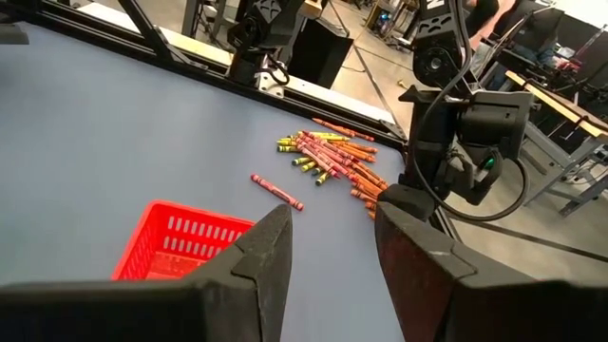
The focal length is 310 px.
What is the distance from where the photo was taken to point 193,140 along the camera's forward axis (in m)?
0.44

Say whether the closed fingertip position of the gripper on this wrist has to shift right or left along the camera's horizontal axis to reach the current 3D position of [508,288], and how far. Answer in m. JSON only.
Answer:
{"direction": "right", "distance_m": 0.019}

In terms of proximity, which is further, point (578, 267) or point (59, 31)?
point (578, 267)

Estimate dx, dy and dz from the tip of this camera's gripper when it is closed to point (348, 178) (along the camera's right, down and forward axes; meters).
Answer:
(0.064, -0.001, 0.406)

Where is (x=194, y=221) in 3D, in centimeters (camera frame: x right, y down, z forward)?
(-10.2, 5.0, 28.6)

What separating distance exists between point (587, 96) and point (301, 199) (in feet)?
13.23

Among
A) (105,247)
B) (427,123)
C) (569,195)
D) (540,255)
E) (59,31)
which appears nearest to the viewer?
(105,247)

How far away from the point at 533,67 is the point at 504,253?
2.25 metres

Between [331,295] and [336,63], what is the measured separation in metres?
2.57

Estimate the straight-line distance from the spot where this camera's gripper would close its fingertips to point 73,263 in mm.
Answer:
264

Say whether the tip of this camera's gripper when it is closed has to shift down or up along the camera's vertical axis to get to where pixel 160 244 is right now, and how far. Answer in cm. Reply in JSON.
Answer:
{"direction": "down", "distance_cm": 5.5}

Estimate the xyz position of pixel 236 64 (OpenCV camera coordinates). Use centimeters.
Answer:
(-12.5, -19.2, 57.1)

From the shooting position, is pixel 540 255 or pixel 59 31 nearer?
pixel 59 31

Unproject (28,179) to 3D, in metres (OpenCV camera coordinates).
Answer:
(-0.273, 0.012, 0.301)

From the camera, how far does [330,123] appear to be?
2.094ft

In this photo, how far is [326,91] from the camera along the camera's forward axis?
2.481 feet

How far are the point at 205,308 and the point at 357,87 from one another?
351.8cm

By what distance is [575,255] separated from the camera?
248.7 centimetres

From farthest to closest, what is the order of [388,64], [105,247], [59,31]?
1. [388,64]
2. [59,31]
3. [105,247]

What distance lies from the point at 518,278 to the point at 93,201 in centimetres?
35.8

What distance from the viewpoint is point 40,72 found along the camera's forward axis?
427 mm

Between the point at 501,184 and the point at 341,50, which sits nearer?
the point at 341,50

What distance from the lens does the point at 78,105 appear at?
40.5cm

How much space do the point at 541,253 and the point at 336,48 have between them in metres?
2.25

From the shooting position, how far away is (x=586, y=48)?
10.431 ft

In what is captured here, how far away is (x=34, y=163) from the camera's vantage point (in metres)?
0.32

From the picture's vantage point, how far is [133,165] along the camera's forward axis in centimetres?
36.4
